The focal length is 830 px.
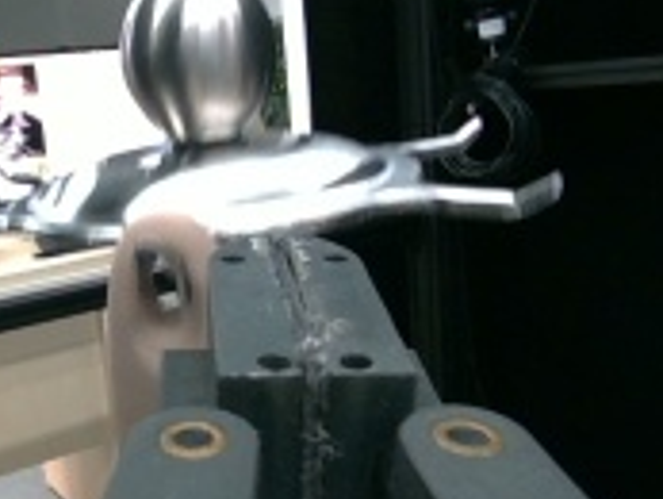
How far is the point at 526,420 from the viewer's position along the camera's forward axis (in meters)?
1.570

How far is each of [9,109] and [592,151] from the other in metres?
1.271

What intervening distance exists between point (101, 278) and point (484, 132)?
0.688m

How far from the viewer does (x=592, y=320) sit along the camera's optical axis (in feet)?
4.747

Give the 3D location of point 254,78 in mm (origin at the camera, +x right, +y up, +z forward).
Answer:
(-16, 34, 167)

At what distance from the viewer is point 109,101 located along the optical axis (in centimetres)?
201.6

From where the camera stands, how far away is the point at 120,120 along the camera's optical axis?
2.044 metres

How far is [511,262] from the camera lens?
1531 mm

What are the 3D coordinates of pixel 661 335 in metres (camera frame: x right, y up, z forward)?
(0.500, -0.133, 1.368)

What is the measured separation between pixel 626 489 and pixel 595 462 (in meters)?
0.062

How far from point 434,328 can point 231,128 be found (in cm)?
146.9

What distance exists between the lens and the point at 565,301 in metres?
1.477

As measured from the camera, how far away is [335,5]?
1479mm

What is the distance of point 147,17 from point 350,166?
0.051m

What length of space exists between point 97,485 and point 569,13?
1.463 meters

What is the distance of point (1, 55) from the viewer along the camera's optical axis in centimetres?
184.5

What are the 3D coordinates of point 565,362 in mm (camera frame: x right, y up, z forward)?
(393, -194, 1498)

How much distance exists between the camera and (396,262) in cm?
162.5
